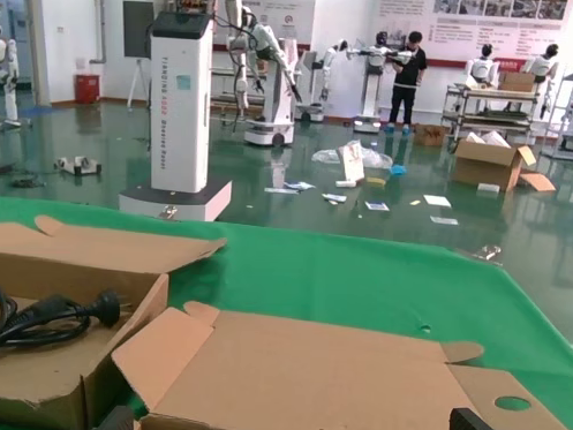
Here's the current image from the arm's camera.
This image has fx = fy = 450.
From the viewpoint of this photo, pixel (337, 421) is 31 cm away.
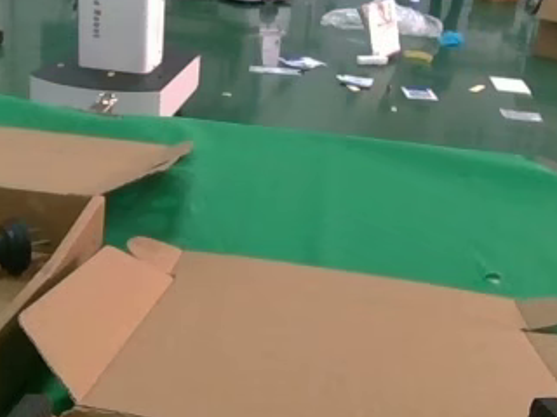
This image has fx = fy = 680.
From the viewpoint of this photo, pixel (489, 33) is 508 cm away.
